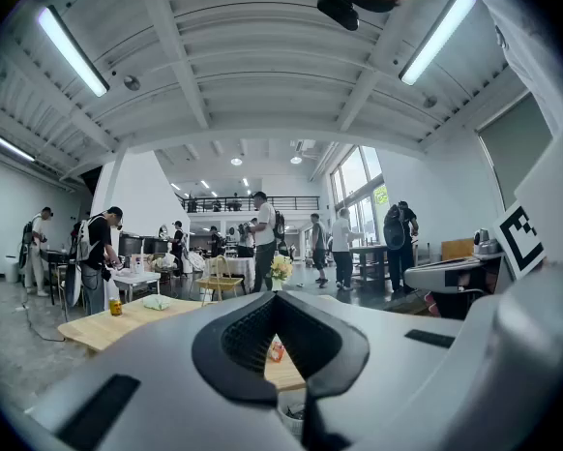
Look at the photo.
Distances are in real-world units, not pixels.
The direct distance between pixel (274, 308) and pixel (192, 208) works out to 668cm.
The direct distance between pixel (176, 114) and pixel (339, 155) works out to 555cm.
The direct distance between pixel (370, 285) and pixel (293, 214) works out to 397cm.
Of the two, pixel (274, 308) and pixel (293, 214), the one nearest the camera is pixel (274, 308).
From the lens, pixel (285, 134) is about 177cm away.
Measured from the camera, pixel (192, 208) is 554cm away.
